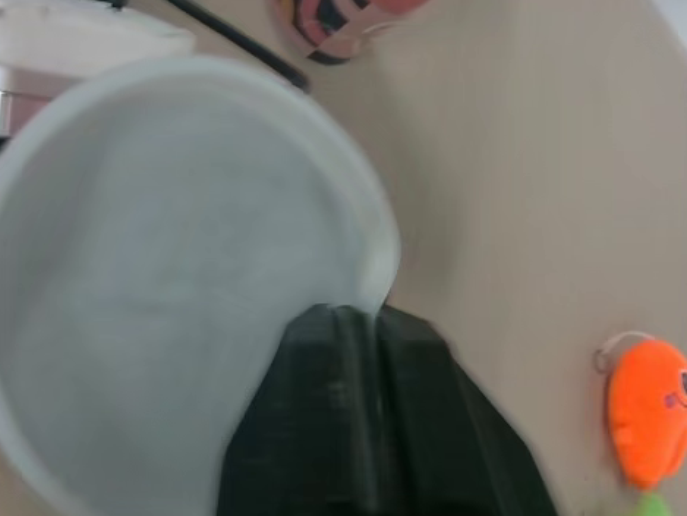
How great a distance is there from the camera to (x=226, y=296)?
0.106m

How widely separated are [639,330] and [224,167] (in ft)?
1.556

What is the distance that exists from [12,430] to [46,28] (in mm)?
92

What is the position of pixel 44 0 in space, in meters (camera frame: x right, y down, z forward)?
(-0.066, -0.057, 0.122)

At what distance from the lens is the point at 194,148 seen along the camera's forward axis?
9.6 centimetres

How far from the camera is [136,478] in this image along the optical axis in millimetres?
86

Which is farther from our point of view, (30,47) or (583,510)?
(583,510)

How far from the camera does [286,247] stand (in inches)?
4.19

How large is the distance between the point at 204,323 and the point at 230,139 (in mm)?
34

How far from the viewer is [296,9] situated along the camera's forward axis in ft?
0.918

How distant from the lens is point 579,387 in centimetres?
41.3

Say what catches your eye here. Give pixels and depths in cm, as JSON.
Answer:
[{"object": "milky-white lid", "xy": [158, 285], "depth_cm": 10.2}]

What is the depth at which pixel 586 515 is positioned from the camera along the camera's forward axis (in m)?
0.384

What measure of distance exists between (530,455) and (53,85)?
0.119m

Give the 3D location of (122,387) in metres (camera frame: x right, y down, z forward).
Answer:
(-0.038, 0.022, 0.095)

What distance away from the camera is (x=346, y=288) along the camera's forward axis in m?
0.106

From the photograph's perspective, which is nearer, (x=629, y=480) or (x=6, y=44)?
(x=6, y=44)
